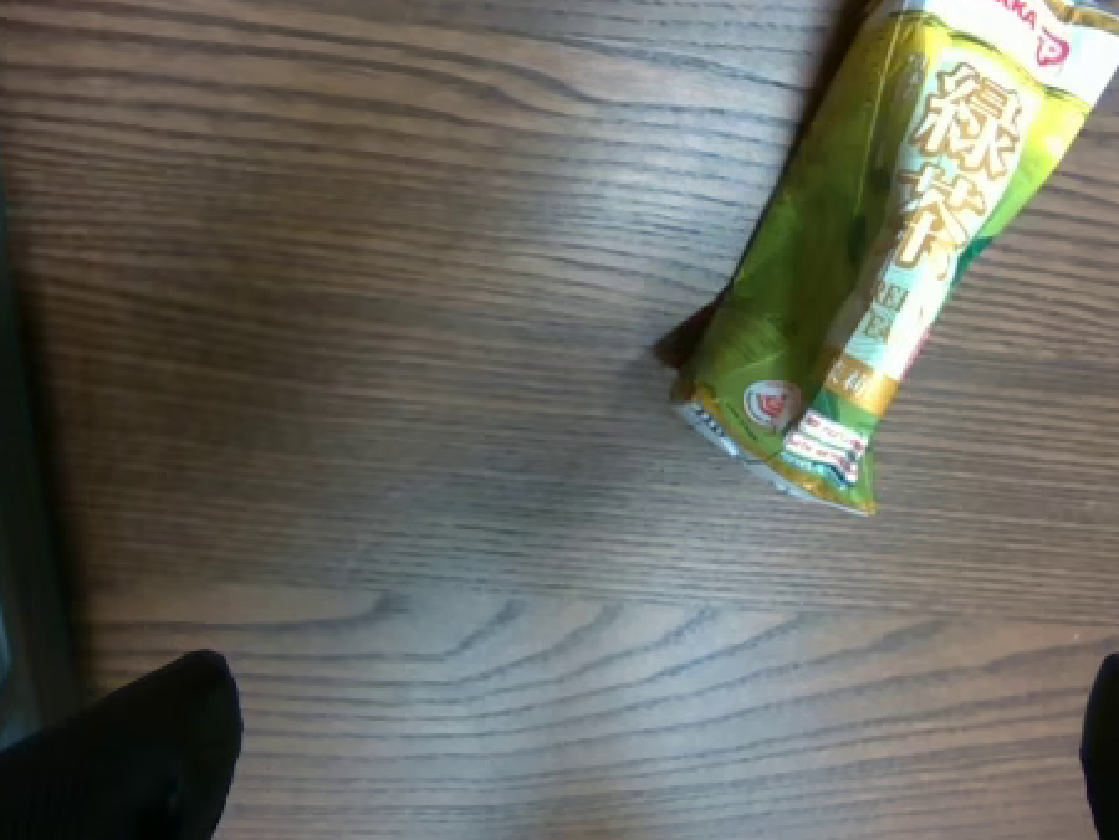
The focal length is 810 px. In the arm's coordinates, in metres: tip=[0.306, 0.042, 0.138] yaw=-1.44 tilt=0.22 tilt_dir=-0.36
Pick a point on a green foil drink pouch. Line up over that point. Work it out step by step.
Green foil drink pouch: pixel (983, 53)
Spot straight below the gripper: (592, 396)
Error right in the image ≈ 0.082 m
Error up in the image ≈ 0.087 m
Image right, in the arm's axes = (cos(yaw), sin(yaw)) = (cos(-1.44), sin(-1.44)) = (0.130, -0.991)
Image up, in the arm's axes = (-sin(yaw), cos(yaw)) = (0.991, 0.130)
Move = error right × image right + error up × image up = 0.082 × (0.130, -0.991) + 0.087 × (0.991, 0.130) = (0.097, -0.070) m
New position = tip + move = (0.306, 0.042) + (0.097, -0.070) = (0.403, -0.028) m
Length of the move = √(0.097² + (-0.070)²) = 0.120 m
Already lined up (within 0.02 m)? 0.120 ≥ 0.02, so no
